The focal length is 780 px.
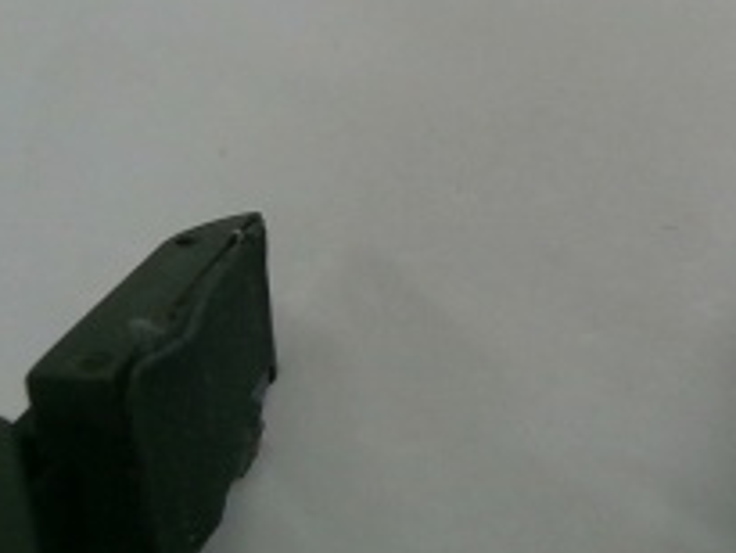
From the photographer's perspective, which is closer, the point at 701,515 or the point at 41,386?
the point at 41,386

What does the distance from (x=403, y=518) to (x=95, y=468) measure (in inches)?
1.73

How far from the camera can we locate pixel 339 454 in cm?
10.4

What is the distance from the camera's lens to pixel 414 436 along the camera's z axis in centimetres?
10.4

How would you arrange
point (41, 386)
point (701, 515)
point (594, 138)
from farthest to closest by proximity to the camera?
point (594, 138) > point (701, 515) > point (41, 386)

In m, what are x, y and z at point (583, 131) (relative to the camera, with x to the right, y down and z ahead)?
(0.034, -0.023, 0.119)

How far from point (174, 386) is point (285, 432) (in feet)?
0.122

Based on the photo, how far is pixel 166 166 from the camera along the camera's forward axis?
0.126 metres

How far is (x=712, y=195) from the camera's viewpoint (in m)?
0.112

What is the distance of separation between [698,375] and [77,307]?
0.284ft

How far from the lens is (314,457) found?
0.104 meters

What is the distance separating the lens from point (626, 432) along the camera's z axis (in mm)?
100

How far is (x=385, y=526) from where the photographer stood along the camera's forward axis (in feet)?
0.326

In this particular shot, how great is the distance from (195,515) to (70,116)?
8.1 centimetres

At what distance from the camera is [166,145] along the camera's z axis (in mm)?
128

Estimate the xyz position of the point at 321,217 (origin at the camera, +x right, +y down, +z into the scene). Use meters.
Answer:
(-0.007, -0.009, 0.119)

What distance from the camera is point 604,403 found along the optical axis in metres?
0.102

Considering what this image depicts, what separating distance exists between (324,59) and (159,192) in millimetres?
34

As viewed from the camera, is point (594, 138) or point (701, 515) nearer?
point (701, 515)

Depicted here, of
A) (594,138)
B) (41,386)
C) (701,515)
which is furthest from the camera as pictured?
(594,138)

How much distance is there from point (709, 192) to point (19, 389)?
10.1cm

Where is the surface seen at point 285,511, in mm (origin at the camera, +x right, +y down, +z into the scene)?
(-10, 29, 102)
